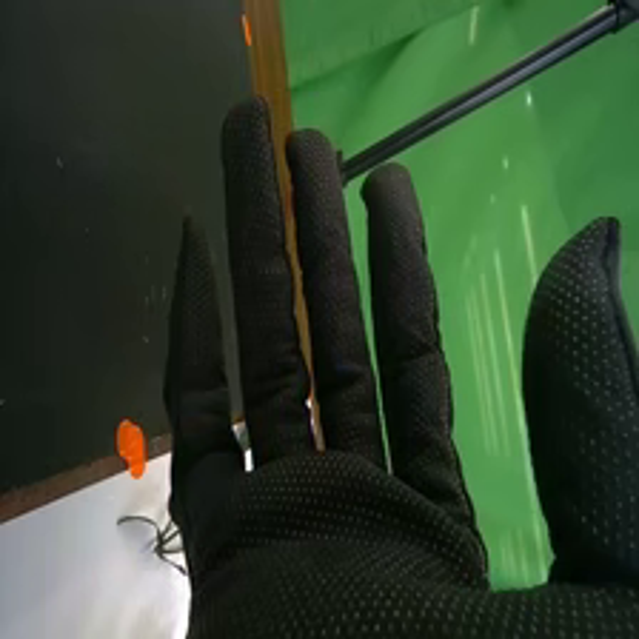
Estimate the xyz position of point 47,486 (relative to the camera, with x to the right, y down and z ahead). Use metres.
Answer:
(-0.133, 0.046, 0.154)

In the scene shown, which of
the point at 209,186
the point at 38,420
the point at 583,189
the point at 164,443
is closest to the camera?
the point at 38,420

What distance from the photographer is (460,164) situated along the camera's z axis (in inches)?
46.87

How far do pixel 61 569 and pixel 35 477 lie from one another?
27 mm

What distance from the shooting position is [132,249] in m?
0.220

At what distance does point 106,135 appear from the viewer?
0.704 feet

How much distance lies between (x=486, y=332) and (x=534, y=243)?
0.758 ft

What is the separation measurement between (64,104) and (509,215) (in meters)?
1.262

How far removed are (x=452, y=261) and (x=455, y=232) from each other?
6.0 cm

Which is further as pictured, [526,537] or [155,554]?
[526,537]

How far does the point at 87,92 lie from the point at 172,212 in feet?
0.232

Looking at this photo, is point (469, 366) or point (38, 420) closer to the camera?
point (38, 420)

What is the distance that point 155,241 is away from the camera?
0.239 metres

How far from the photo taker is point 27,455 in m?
0.150

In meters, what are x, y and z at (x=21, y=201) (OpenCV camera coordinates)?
(-0.155, -0.034, 0.164)

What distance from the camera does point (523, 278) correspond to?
3.688ft

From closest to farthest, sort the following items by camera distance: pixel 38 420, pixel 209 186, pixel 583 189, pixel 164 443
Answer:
1. pixel 38 420
2. pixel 164 443
3. pixel 209 186
4. pixel 583 189

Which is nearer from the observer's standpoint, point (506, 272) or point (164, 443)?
point (164, 443)

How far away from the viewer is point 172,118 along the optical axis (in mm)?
275

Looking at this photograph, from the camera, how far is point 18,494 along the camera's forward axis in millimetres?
145

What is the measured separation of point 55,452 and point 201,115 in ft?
0.699

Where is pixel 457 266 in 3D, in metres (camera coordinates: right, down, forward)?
(0.505, -0.107, 1.204)

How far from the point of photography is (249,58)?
1.409ft
